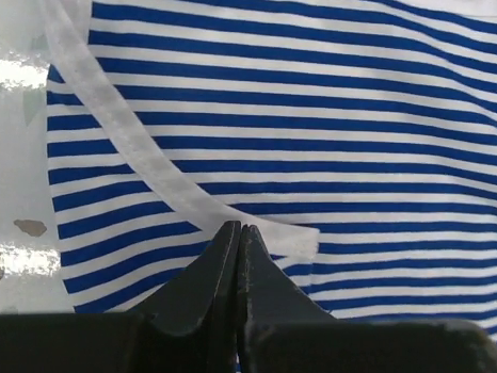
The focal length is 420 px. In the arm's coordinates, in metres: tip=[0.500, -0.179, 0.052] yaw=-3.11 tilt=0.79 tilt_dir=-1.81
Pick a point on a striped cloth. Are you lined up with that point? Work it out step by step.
Striped cloth: at (402, 130)
Spot straight below the gripper: (227, 217)
Gap right in the picture ≈ 0.082 m
Gap up in the picture ≈ 0.036 m
Picture right, in the arm's axes = (cos(yaw), sin(yaw)) = (cos(-3.11), sin(-3.11)) = (-1.000, -0.032)
Picture up, in the arm's axes = (-sin(yaw), cos(yaw)) = (0.032, -1.000)
Move = gap right × picture right + gap up × picture up = 0.082 × (-1.000, -0.032) + 0.036 × (0.032, -1.000) = (-0.081, -0.039) m
Target = tip + move = (0.500, -0.179) + (-0.081, -0.039) = (0.419, -0.218) m
Length of the move = √((-0.081)² + (-0.039)²) = 0.090 m
Lined up (within 0.02 m)? 0.090 ≥ 0.02, so no
